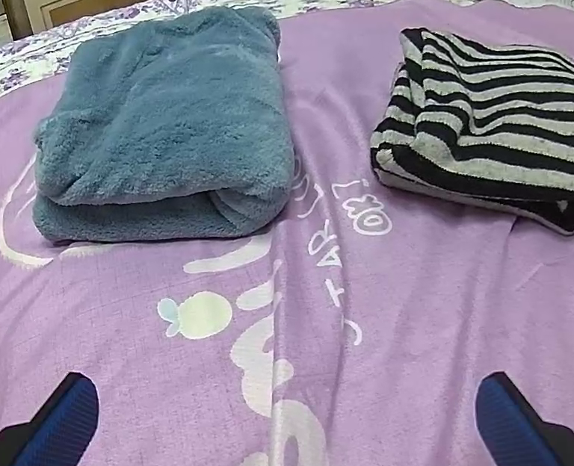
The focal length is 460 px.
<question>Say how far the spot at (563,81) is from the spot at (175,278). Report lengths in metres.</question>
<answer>0.353 metres</answer>
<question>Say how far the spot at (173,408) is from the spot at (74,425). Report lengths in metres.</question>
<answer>0.120 metres</answer>
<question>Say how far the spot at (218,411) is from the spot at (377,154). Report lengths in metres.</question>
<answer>0.198 metres</answer>
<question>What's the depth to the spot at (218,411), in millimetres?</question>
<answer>206 millimetres.</answer>
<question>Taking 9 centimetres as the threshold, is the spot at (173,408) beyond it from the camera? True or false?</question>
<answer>True</answer>
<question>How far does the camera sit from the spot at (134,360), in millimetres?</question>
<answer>230 millimetres, roughly.</answer>
